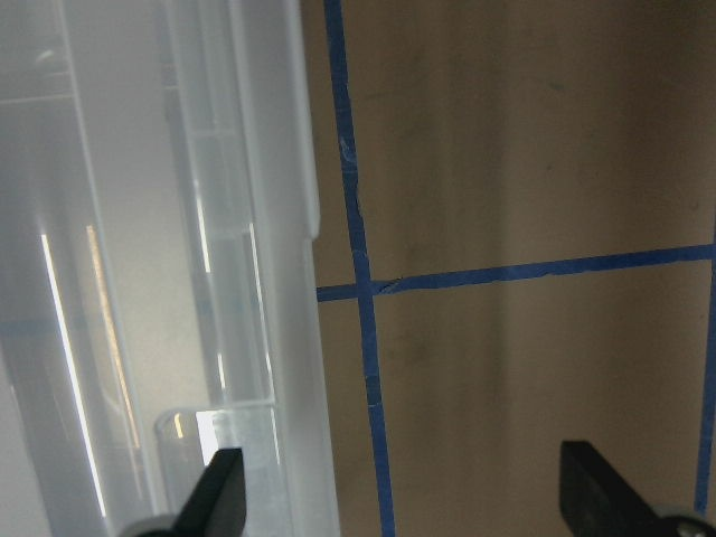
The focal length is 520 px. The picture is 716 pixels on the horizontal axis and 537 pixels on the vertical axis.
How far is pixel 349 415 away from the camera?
0.363m

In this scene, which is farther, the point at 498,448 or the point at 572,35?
the point at 498,448

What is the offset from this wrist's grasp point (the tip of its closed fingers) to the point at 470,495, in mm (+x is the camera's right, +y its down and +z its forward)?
(69, 109, 223)

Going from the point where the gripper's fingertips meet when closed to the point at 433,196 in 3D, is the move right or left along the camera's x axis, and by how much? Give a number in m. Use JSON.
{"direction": "right", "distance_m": 0.034}

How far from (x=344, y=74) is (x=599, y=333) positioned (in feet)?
0.788

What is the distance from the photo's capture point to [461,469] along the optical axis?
14.86 inches

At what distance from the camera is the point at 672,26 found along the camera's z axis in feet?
1.015

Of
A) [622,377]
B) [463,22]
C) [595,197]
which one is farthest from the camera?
[622,377]

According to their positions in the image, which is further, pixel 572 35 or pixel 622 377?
pixel 622 377

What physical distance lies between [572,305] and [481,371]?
0.075 meters

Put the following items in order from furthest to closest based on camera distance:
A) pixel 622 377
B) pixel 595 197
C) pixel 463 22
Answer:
pixel 622 377 > pixel 595 197 > pixel 463 22

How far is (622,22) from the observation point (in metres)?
0.308

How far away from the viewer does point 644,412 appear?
372mm

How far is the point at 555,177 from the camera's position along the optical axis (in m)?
0.329

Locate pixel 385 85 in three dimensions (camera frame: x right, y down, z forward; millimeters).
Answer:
(15, -110, 312)

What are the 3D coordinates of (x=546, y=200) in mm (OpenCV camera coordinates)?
(119, -43, 332)

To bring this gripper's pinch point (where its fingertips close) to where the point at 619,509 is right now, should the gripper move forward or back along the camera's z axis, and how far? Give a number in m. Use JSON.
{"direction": "back", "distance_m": 0.049}

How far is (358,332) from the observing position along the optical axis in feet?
1.145

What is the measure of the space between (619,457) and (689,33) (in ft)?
0.947

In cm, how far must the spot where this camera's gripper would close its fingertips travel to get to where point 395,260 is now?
18.9

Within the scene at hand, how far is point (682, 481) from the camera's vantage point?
38.8 centimetres

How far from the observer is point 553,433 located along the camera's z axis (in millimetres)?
373

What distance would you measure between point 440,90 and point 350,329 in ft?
0.531

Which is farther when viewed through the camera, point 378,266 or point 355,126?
point 378,266

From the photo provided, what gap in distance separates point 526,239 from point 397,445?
16.9 centimetres

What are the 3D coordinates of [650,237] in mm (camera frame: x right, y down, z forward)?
(190, -20, 341)

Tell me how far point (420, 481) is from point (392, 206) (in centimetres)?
20.2
